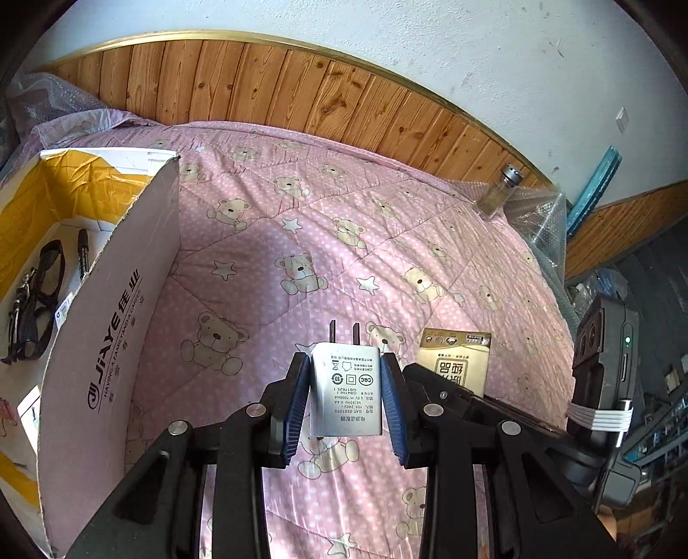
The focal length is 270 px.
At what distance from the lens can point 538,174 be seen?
2.120ft

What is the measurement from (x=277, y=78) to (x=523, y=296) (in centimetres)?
71.6

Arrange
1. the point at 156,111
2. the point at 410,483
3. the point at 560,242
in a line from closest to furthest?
the point at 410,483 < the point at 156,111 < the point at 560,242

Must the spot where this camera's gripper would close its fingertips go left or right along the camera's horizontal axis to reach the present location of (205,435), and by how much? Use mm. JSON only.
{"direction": "left", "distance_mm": 45}

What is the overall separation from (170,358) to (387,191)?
0.486 meters

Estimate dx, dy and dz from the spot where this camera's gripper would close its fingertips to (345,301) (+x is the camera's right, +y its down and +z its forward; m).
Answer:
(0.002, -0.024, 0.177)

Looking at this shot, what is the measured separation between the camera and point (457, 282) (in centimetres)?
41.9

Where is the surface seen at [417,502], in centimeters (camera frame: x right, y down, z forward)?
(7.2, 20.6, 19.0)

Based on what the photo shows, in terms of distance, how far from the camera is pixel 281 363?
235 mm

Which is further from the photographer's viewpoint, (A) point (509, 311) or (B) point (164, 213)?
(A) point (509, 311)

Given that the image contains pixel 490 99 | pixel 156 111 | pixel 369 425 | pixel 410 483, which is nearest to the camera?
pixel 369 425

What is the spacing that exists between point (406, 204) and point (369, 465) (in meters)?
0.470

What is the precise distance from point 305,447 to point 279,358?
0.086 m

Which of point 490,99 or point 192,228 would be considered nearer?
point 192,228

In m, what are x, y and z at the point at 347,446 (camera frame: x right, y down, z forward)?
(0.003, 0.139, 0.208)

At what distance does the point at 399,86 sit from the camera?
17.53 inches

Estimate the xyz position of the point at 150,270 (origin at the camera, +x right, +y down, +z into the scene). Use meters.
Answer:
(-0.161, -0.017, 0.177)

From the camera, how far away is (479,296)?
42.4 centimetres

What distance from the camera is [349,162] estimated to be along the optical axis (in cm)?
54.3

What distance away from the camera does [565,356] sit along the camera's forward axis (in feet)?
1.449

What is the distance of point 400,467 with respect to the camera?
210 millimetres

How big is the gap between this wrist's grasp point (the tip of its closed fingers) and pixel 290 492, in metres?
0.140

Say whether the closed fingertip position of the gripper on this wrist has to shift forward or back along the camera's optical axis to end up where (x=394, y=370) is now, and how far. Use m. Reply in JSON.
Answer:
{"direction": "back", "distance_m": 0.024}

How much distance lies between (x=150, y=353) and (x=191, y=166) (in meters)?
0.322

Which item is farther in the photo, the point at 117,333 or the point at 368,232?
the point at 368,232

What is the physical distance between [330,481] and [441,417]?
169mm

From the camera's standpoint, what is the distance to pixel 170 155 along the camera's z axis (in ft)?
0.562
